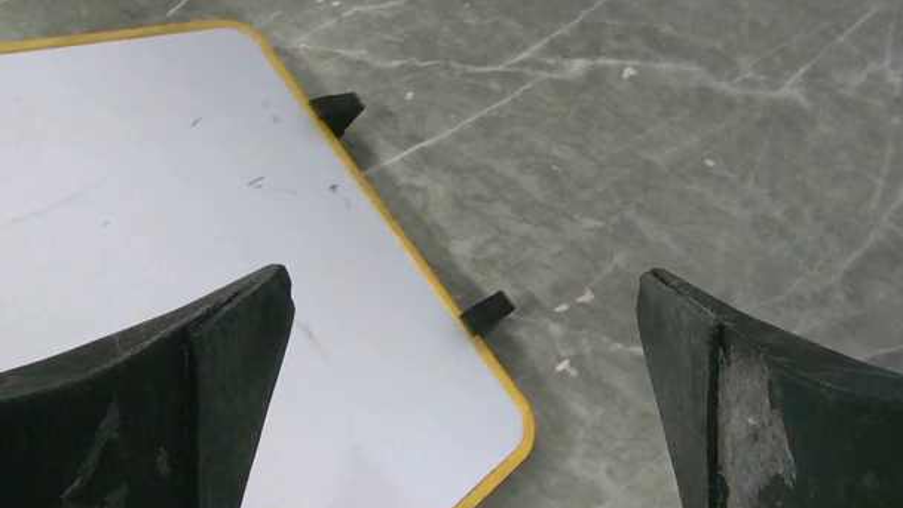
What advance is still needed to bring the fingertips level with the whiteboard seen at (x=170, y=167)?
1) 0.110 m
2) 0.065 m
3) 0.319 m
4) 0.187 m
1)
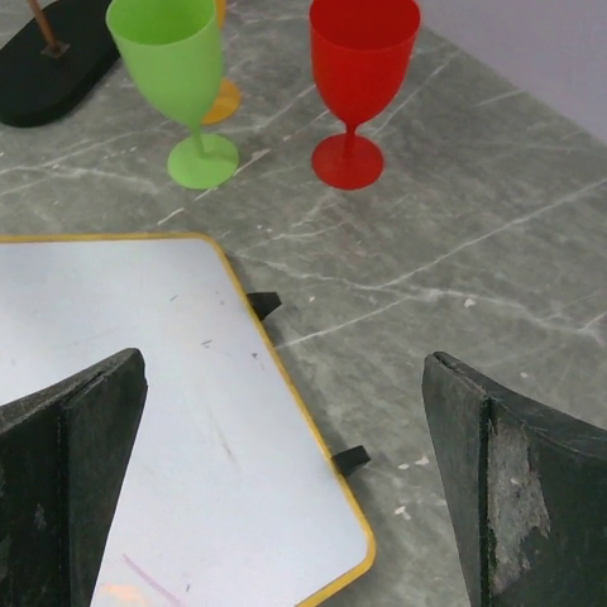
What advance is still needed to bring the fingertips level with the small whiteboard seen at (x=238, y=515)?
0.009 m
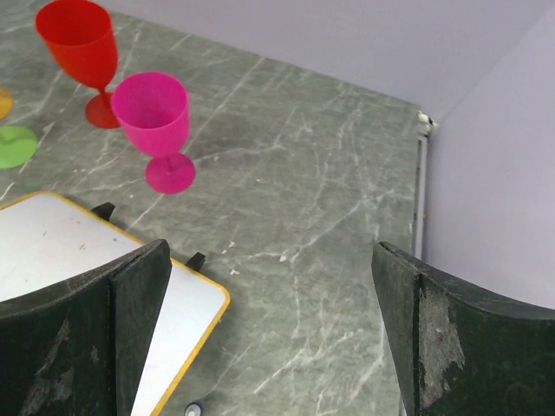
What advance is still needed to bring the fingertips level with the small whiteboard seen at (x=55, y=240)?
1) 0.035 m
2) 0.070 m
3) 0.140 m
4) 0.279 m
3)
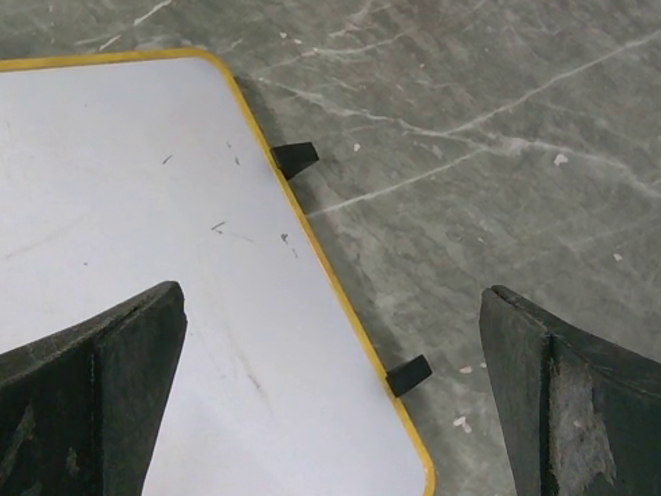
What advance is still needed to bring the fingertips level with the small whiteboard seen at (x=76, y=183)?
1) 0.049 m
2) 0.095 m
2)
